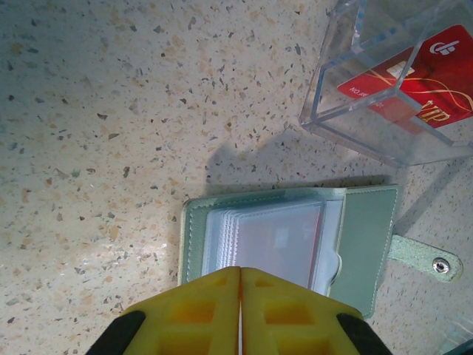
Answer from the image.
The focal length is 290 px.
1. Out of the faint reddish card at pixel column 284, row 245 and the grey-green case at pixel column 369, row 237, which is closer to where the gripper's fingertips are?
faint reddish card
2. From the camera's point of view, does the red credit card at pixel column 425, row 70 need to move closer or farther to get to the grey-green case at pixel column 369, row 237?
farther
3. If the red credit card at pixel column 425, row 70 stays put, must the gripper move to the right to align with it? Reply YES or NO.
YES
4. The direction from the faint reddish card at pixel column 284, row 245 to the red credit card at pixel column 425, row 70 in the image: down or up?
up
